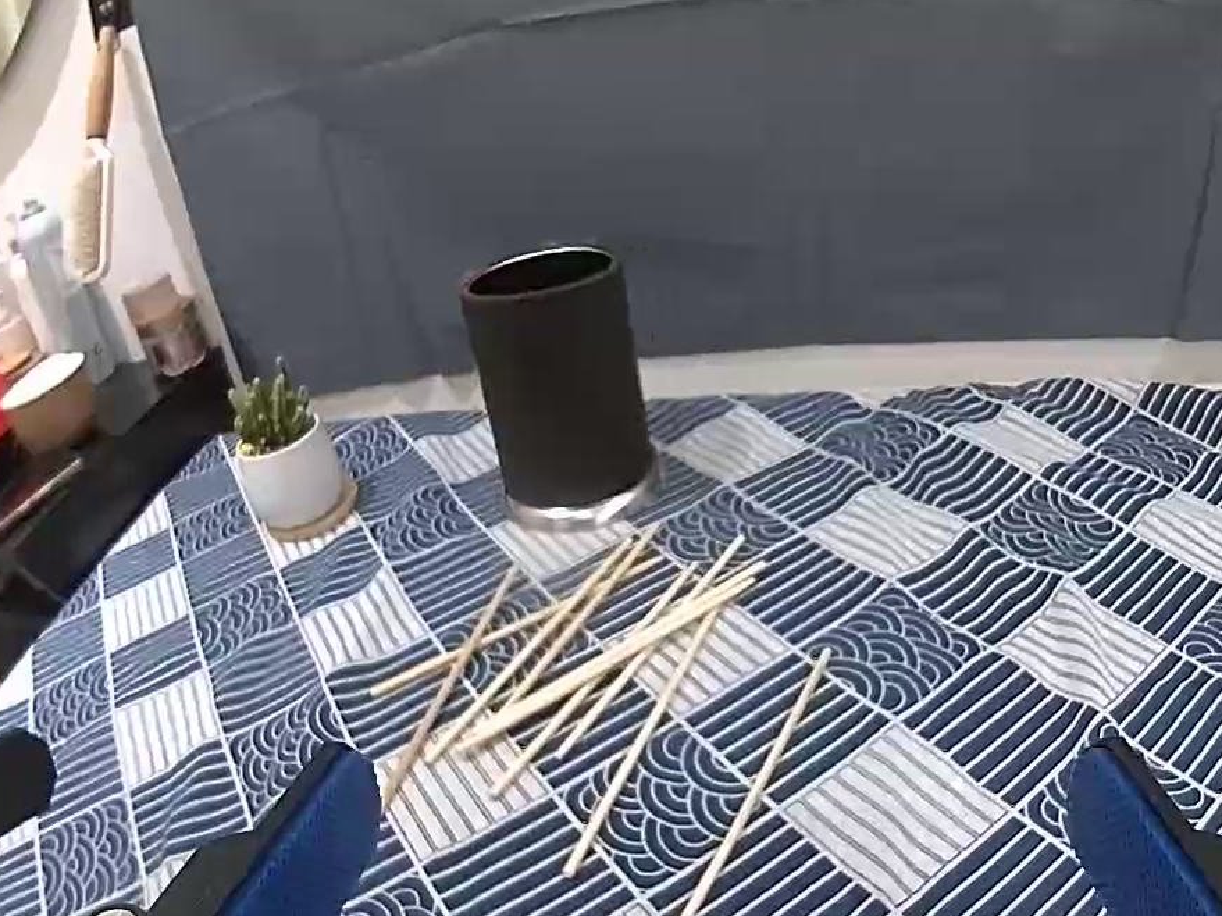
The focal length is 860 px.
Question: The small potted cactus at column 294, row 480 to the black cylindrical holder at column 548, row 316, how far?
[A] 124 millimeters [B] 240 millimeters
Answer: B

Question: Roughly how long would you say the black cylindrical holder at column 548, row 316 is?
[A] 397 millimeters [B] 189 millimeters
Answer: B

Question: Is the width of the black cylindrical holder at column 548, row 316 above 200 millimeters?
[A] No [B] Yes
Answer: A

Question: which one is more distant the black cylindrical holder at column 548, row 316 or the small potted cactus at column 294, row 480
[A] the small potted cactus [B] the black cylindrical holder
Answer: A

